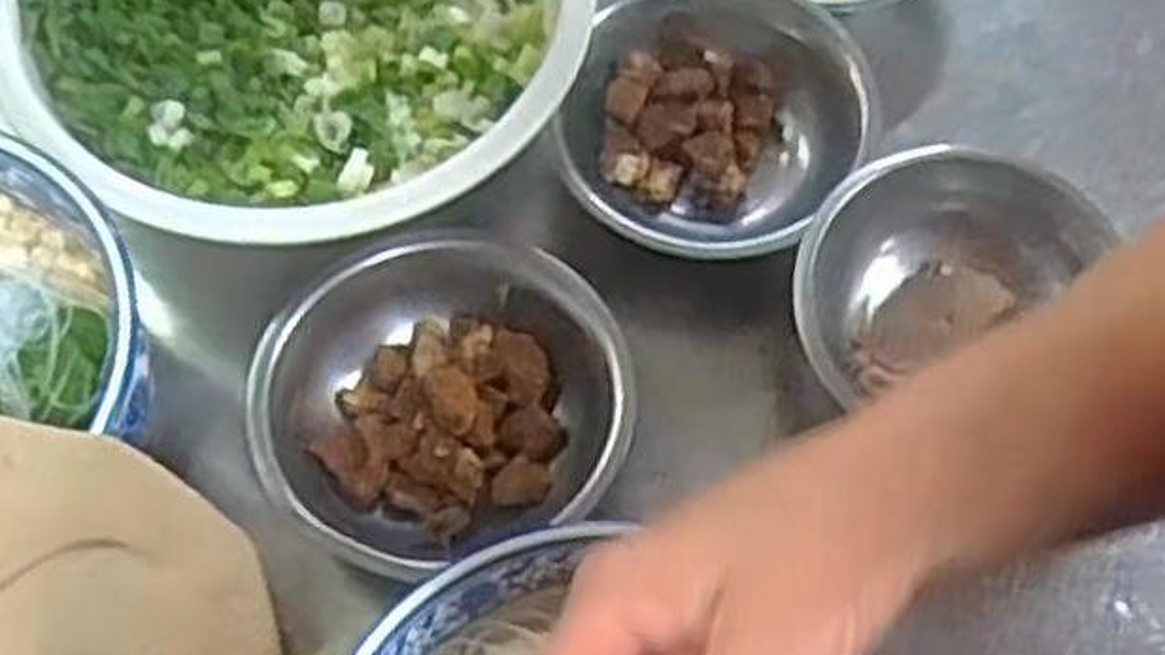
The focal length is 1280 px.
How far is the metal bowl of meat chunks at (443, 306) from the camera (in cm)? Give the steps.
Edge pixels: (244, 407), (634, 407)
True size ≈ 14.2 cm
Size in pixels = 634 − 244 = 390 px
Distance from the camera = focal length × true size / size in pixels = 1280 × 14.2 / 390 = 46.6 cm
